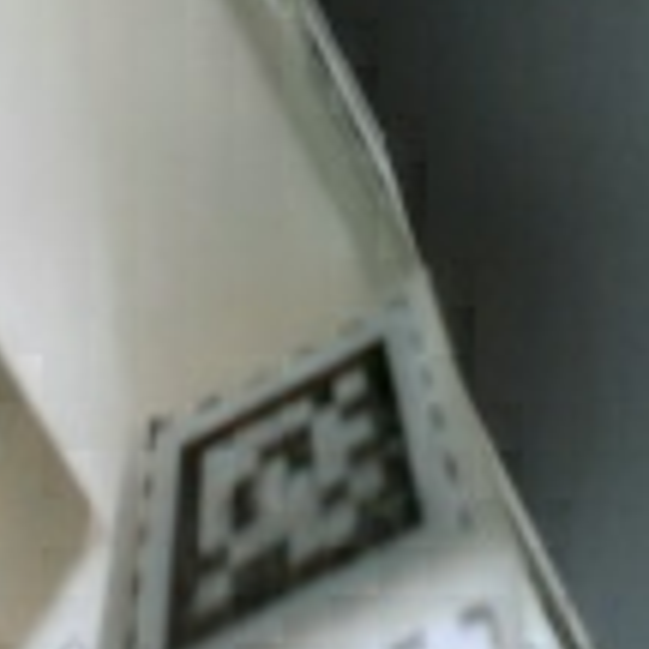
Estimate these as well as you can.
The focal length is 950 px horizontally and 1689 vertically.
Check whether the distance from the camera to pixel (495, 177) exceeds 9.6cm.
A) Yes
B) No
A
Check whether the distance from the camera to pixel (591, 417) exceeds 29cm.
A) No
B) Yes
A
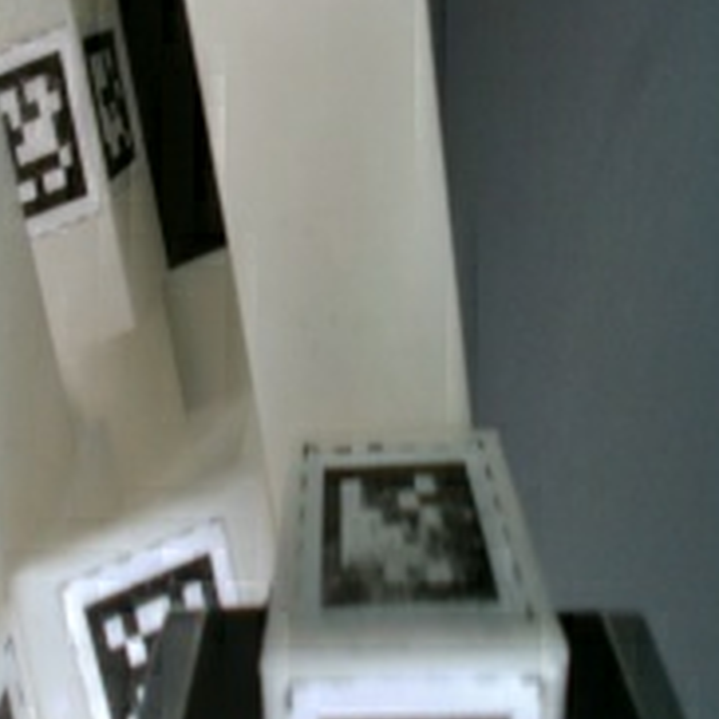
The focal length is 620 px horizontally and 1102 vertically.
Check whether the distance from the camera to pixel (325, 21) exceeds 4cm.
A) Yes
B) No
A
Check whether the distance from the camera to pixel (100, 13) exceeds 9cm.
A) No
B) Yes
B
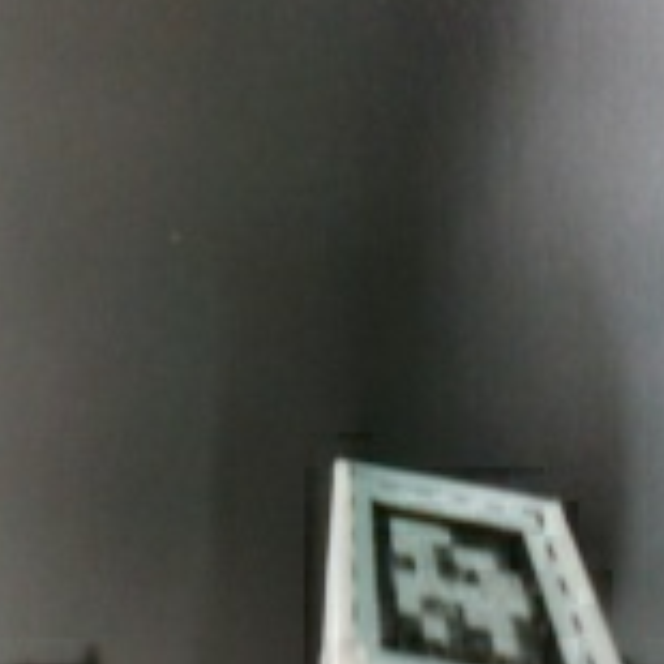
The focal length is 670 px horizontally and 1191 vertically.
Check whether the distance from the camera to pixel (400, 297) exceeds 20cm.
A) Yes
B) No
B
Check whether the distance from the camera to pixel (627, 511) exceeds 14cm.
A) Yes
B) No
B
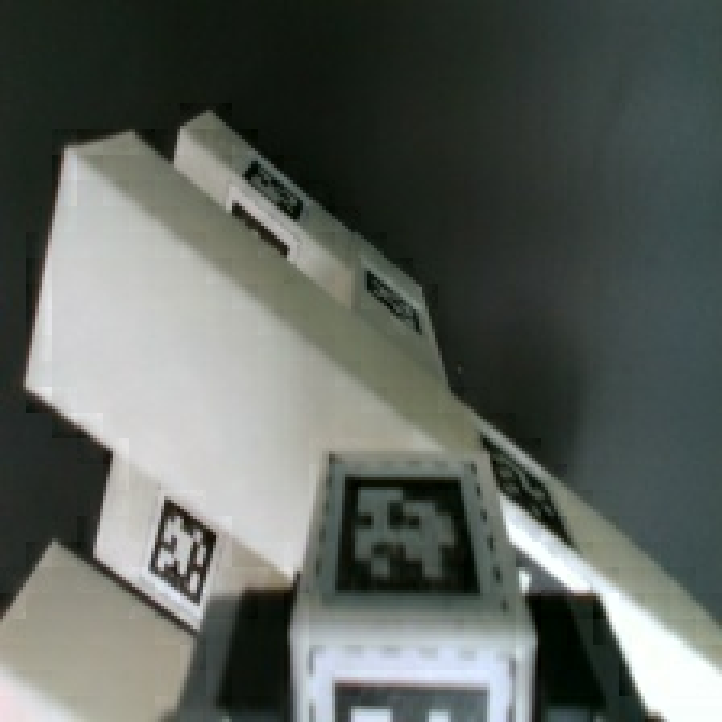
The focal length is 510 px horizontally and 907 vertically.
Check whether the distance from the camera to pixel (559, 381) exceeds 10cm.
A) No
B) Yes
B
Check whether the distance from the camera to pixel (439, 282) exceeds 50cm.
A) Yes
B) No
B
